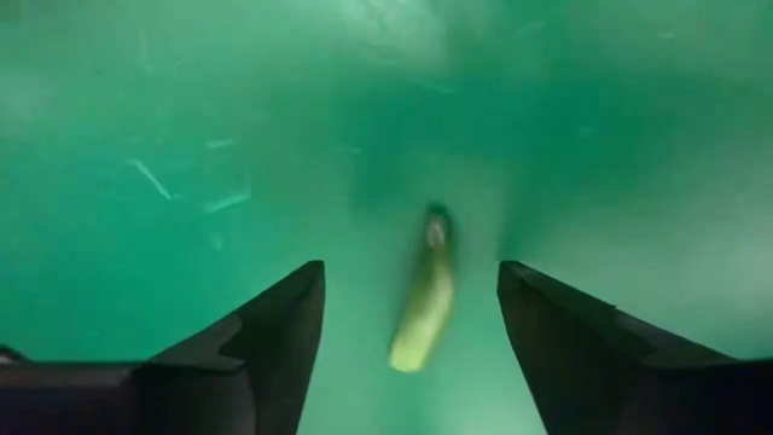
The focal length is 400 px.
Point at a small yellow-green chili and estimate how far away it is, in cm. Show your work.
Position in the image: (422, 317)
Edge pixels: (409, 371), (451, 216)
Size in pixels = sqrt((451 - 409)^2 + (371 - 216)^2) = 161 px
Actual size ≈ 5.1 cm
Depth = focal length * actual size / size in pixels = 400 * 5.1 / 161 = 12.7 cm
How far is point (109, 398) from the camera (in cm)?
3.6
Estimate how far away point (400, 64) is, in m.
0.100
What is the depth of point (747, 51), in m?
0.082
